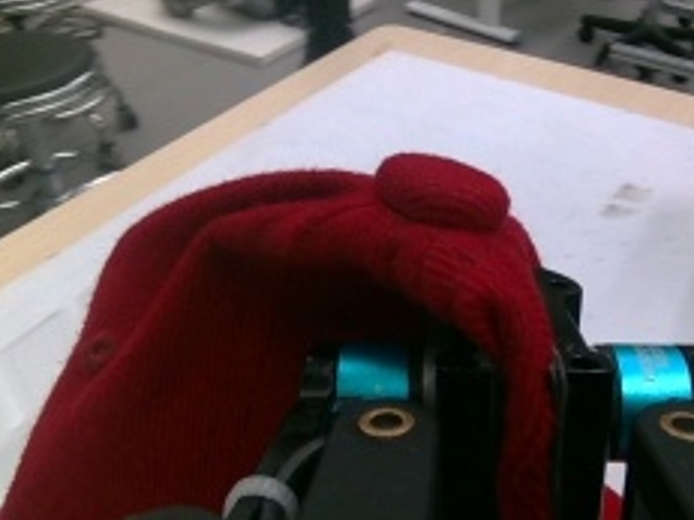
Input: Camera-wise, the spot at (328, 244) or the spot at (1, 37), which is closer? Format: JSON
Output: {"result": "spot at (328, 244)"}
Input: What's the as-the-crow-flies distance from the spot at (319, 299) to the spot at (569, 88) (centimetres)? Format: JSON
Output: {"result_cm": 59.7}
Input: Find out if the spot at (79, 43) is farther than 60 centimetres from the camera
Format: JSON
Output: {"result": true}
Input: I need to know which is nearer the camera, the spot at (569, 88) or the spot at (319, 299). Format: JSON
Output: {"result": "spot at (319, 299)"}
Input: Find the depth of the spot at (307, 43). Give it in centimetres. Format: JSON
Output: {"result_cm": 155.3}
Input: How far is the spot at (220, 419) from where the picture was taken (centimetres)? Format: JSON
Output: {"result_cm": 10.3}
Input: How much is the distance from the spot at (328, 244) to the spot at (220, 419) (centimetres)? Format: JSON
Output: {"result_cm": 3.4}
